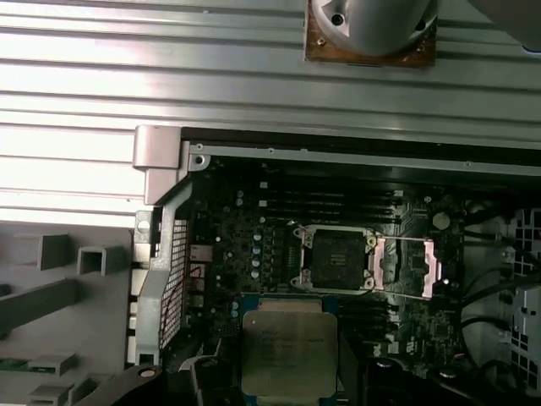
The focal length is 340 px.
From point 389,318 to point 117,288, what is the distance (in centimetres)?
31.4

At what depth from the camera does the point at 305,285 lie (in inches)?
14.79

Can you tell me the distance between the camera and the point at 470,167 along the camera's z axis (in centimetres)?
23.2

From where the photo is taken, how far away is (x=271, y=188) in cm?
37.7

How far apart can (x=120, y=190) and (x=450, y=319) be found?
1.352ft

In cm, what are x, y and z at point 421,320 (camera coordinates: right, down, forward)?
(17.2, 12.9, 37.5)

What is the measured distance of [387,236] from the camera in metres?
0.370

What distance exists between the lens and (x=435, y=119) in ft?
1.338

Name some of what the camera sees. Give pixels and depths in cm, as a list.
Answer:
- cpu (287, 352): 14.8 cm

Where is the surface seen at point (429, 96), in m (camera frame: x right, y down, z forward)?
(0.198, -0.135, 0.409)

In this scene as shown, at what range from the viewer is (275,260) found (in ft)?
1.220

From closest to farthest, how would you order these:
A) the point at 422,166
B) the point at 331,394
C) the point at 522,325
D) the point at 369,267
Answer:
the point at 331,394, the point at 422,166, the point at 522,325, the point at 369,267

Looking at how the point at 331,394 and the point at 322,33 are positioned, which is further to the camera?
the point at 322,33

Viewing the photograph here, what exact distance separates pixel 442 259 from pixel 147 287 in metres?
0.317

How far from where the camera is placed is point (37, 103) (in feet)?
1.345

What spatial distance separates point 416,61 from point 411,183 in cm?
15.2

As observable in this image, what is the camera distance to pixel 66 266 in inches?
15.50

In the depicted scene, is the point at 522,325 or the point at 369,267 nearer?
the point at 522,325
